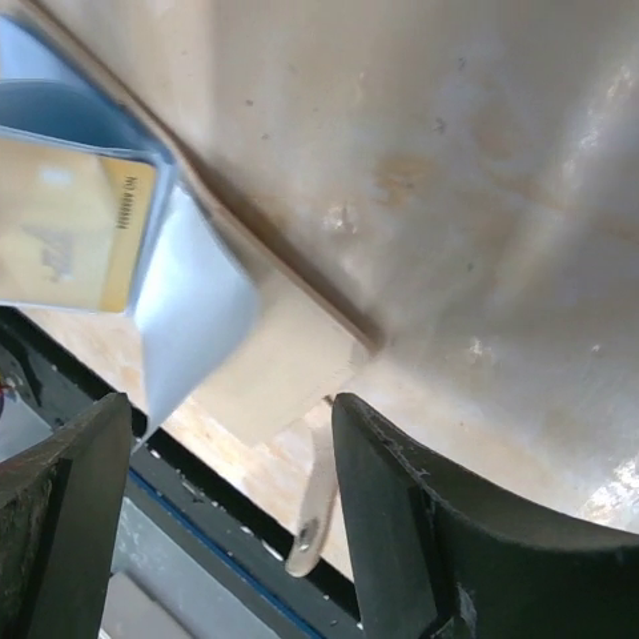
Relative to where the hand is now, is the golden-yellow credit card left or right?
(1) left
(2) right
1
How far ahead, along the approach direction, is the golden-yellow credit card from the gripper fingers?
(1) 60 mm
(2) 30 mm
1
